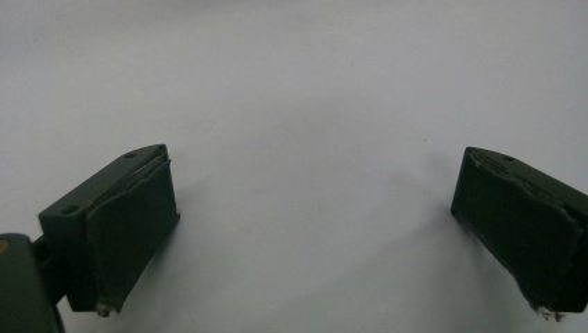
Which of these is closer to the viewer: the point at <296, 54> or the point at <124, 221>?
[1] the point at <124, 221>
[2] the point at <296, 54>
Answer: 1
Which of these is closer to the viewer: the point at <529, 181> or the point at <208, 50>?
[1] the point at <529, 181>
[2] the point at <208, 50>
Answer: 1
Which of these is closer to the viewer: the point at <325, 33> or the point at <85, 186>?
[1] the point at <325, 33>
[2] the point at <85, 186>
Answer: 2
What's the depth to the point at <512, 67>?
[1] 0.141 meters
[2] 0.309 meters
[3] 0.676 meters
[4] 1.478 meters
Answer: 1
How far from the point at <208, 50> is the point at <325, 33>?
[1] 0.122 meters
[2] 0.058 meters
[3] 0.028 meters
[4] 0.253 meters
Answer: 2
